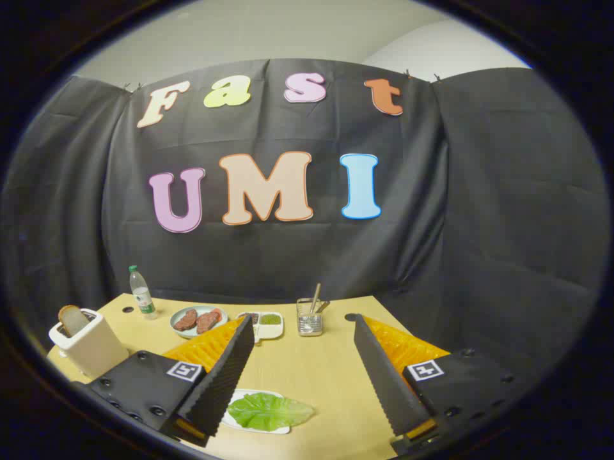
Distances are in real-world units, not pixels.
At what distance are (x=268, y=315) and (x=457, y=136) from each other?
1152 millimetres

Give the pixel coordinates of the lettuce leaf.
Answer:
(269, 411)

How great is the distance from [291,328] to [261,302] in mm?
288

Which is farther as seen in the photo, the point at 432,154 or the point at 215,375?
the point at 432,154

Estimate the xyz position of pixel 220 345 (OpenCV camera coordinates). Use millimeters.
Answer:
(-48, 71, 91)

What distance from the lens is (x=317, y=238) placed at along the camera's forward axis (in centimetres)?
82.1

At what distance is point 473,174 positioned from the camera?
627 millimetres

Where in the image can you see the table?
[312, 370]

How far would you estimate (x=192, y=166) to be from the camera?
29.20 inches

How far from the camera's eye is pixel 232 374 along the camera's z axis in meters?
0.078

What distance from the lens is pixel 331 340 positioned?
1.754 feet

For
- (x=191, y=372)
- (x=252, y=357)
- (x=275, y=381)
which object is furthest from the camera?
(x=252, y=357)

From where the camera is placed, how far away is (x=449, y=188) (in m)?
0.758

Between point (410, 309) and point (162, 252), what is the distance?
3.901 feet

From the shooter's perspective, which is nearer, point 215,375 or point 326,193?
point 215,375

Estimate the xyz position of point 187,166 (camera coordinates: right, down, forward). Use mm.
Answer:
(-498, -310, 740)

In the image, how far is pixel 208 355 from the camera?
0.079 metres

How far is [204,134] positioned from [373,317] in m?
1.064

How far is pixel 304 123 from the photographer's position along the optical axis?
75.0 cm
